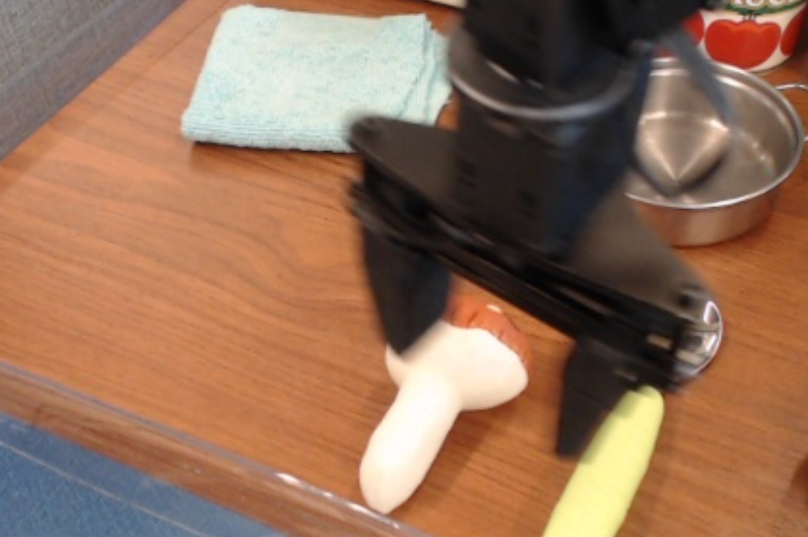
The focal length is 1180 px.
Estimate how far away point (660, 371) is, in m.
0.283
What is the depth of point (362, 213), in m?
0.302
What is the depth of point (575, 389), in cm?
29.1
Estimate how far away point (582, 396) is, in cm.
29.1
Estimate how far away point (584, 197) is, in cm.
27.8
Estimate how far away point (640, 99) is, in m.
0.279
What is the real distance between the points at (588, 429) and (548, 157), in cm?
8.0
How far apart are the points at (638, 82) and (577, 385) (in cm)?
7.5
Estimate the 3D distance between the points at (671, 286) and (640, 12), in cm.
6.8
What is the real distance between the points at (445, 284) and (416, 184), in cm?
5.6
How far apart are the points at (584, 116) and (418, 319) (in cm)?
10.9
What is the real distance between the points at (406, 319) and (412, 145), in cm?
5.4
